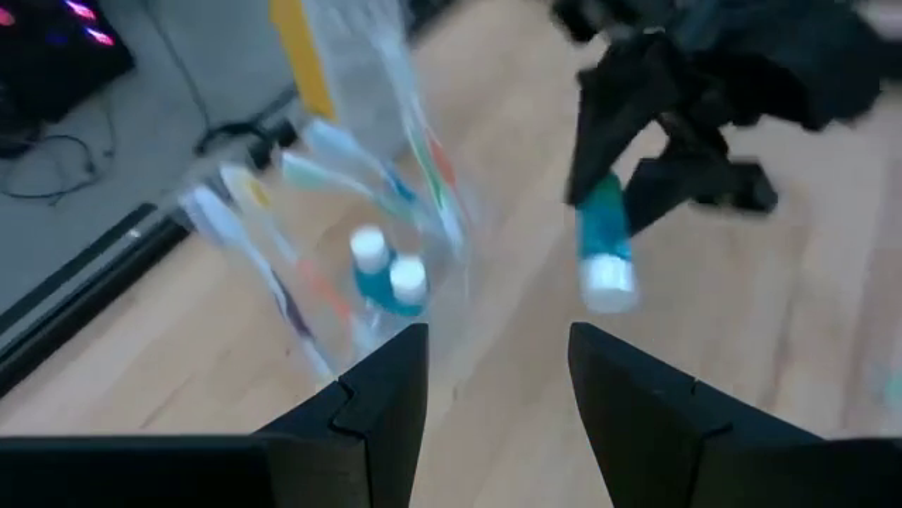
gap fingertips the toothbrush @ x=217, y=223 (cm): 17.6
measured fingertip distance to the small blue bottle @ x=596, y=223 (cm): 16.5
